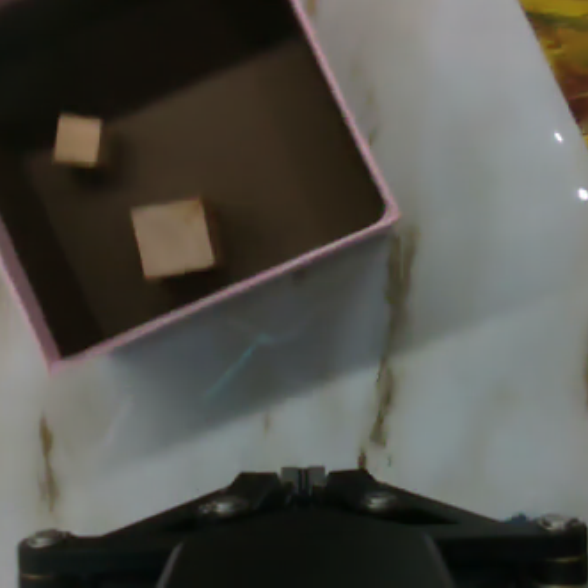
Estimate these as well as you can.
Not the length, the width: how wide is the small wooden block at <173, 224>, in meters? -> Probably around 0.032 meters.
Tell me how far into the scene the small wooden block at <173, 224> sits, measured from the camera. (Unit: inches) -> It's about 13.3 inches away.
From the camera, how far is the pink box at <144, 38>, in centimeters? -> 36.7 centimeters or so.
